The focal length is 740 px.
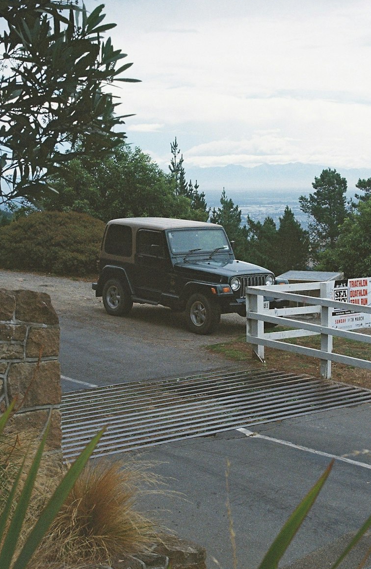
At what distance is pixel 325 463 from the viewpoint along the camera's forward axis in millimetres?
7440

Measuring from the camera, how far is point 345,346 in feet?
43.8

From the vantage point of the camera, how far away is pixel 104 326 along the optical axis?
49.2 feet

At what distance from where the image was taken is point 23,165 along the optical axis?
13.9 ft

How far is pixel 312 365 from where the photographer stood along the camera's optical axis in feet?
38.6

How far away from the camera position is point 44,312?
235 inches

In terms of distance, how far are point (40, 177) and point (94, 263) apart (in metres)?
19.1

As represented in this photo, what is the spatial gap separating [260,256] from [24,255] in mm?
16393

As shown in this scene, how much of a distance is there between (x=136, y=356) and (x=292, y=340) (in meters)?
3.46

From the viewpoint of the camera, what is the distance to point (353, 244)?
24195 millimetres

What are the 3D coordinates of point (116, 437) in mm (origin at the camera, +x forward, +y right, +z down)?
(7978, -743, 1650)

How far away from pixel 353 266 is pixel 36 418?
770 inches

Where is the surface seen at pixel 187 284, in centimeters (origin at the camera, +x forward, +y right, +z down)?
(1434, 3, -1)

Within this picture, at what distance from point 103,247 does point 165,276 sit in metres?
2.18

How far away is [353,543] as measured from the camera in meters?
1.64

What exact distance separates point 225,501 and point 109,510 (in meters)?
2.26

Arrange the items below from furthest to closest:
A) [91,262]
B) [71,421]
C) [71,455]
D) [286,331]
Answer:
[91,262] > [286,331] > [71,421] > [71,455]

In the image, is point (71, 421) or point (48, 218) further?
point (48, 218)

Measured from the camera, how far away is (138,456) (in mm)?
7304

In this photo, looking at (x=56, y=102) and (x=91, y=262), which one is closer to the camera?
(x=56, y=102)

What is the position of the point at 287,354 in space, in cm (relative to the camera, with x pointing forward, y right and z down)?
(1256, 173, 120)

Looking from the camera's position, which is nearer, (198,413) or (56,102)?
(56,102)

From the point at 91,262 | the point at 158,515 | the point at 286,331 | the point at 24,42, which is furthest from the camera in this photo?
the point at 91,262
